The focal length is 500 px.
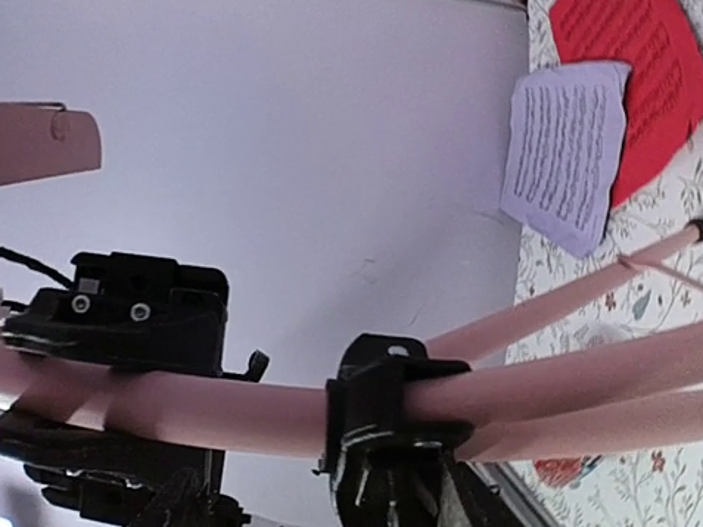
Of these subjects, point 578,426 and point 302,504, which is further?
point 302,504

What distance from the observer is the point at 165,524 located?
71 mm

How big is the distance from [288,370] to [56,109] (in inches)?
22.16

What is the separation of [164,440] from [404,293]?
2.071 feet

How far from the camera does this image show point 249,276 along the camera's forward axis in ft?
2.34

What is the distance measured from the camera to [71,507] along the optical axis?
0.15m

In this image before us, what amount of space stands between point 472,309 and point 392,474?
668 millimetres

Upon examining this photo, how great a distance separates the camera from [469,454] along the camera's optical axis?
11.2cm

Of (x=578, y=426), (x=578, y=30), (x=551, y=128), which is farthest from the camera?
(x=551, y=128)

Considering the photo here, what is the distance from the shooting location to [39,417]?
10.0 cm

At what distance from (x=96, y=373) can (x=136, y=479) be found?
0.106 ft

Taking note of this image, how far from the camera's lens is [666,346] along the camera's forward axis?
9.8 cm

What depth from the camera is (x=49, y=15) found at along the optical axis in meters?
0.65

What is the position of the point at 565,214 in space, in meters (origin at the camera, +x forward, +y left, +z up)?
(0.543, -0.247, 0.054)

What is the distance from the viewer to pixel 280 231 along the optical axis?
28.11 inches

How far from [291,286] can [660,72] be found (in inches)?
21.46

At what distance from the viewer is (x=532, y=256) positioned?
2.080 ft

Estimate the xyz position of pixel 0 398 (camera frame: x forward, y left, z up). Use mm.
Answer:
(106, 90, -37)

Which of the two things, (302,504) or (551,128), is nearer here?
(551,128)

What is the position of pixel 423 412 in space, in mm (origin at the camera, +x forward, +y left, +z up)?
(103, -15, -32)

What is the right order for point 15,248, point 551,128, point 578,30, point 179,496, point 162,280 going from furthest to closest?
point 15,248 > point 551,128 > point 578,30 > point 162,280 > point 179,496

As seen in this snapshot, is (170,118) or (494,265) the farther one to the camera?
(494,265)

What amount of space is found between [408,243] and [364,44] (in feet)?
1.00
